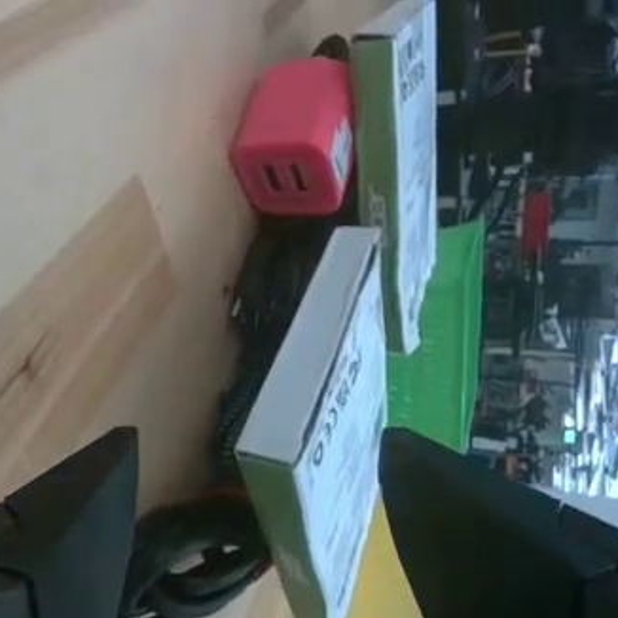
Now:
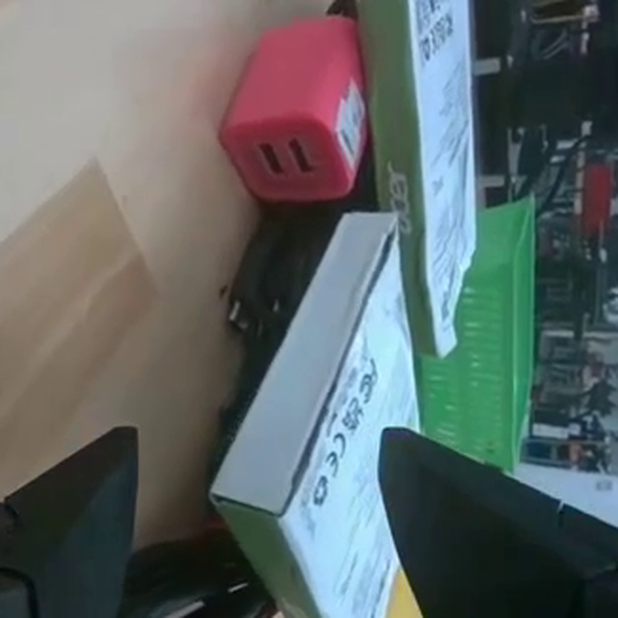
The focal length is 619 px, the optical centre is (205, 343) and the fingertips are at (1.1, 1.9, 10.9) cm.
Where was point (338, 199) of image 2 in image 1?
[327, 215]
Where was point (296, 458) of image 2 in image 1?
[305, 422]
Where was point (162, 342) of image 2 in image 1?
[179, 329]
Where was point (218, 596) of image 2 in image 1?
[218, 553]
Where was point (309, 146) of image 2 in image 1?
[306, 169]
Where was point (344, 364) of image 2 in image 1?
[340, 349]
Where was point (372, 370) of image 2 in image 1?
[358, 358]
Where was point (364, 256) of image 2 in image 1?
[355, 263]
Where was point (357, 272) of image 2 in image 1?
[349, 275]
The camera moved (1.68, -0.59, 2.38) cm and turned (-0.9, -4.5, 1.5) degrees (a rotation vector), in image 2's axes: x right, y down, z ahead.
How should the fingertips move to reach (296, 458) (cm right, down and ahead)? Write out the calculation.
Same point in image 1: (305, 422)
Lens distortion: small
With the camera's turn undone = (305, 422) rotated by (0.9, 4.5, -1.5) degrees = (357, 410)
Disparity in x = 357 - 296 = 61 px
Pixels from centre = 357 - 205 = 152 px
Depth = (focal length * move right - pixels from centre * move ahead) / disparity = (619 * 1.68 - 152 * 2.38) / 61 = (1039.92 - 361.76) / 61 = 678.16 / 61 = 11.1 cm
Right of the camera = (x - centre x) * depth / focal length = (296 - 205) * 11.1 / 619 = 1.6 cm
Down from the camera = (y - centre y) * depth / focal length = (458 - 343) * 11.1 / 619 = 2.1 cm
From the fingertips = (right, down, depth) - fingertips = (1.6, 2.1, 11.1) - (1.1, 1.9, 10.9) = (0.5, 0.2, 0.2) cm
If I closed now, would that point be between the fingertips? yes
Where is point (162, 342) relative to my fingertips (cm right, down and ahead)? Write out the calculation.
Same point in image 1: (179, 329)
Lens distortion: small
With the camera's turn undone = (179, 329) rotated by (0.9, 4.5, -1.5) degrees = (227, 319)
Disparity in x = 227 - 162 = 65 px
Pixels from centre = 227 - 205 = 22 px
Depth = (focal length * move right - pixels from centre * move ahead) / disparity = (619 * 1.68 - 22 * 2.38) / 65 = (1039.92 - 52.36) / 65 = 987.56 / 65 = 15.2 cm
Right of the camera = (x - centre x) * depth / focal length = (162 - 205) * 15.2 / 619 = -1.1 cm
Down from the camera = (y - centre y) * depth / focal length = (342 - 343) * 15.2 / 619 = 0.0 cm
From the fingertips = (right, down, depth) - fingertips = (-1.1, 0.0, 15.2) - (1.1, 1.9, 10.9) = (-2.2, -1.9, 4.3) cm
If I closed now, would that point be between the fingertips? no
